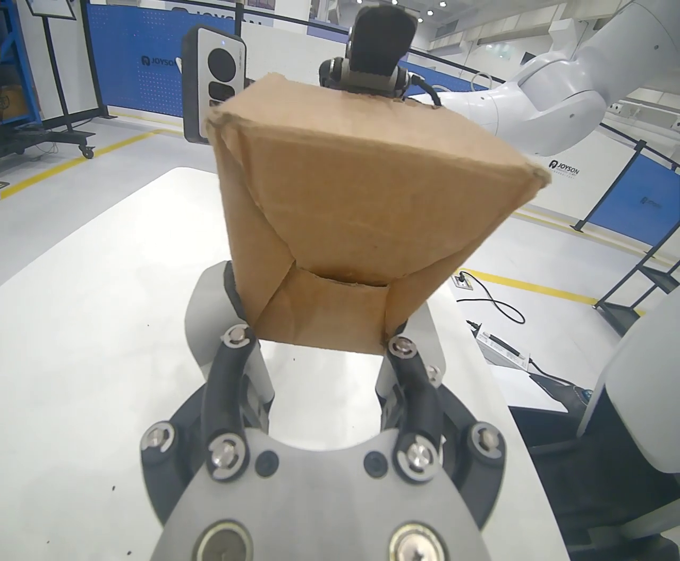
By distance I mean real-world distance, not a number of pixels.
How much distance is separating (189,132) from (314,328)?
0.515 feet

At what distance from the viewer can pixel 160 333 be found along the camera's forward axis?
0.847 feet

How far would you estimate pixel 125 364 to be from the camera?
8.92 inches

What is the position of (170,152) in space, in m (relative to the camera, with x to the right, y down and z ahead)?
(-1.388, -1.195, 2.220)

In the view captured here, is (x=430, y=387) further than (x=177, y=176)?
No

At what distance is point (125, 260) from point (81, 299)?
2.95 inches

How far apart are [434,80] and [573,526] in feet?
10.209

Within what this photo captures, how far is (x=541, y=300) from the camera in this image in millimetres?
1678

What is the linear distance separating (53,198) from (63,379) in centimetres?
183.8

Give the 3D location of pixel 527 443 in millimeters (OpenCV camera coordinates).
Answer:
(481, 375, 568)

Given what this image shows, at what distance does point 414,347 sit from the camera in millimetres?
91

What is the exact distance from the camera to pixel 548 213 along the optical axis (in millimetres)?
3110

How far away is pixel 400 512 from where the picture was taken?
0.158 ft

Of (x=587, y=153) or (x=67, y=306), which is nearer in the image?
(x=67, y=306)

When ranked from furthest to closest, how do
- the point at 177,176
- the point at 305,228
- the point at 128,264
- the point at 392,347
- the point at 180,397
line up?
the point at 177,176
the point at 128,264
the point at 180,397
the point at 392,347
the point at 305,228

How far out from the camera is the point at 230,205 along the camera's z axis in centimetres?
6.5

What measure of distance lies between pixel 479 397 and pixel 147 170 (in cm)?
238.5

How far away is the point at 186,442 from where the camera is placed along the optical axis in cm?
6.8

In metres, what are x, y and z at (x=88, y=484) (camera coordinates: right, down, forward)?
(-0.163, 0.138, 0.157)

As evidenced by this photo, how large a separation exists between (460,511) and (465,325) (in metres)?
0.394

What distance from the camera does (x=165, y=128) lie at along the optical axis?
8.879ft

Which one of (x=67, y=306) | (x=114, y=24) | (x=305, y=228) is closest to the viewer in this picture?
(x=305, y=228)

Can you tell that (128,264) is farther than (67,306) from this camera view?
Yes
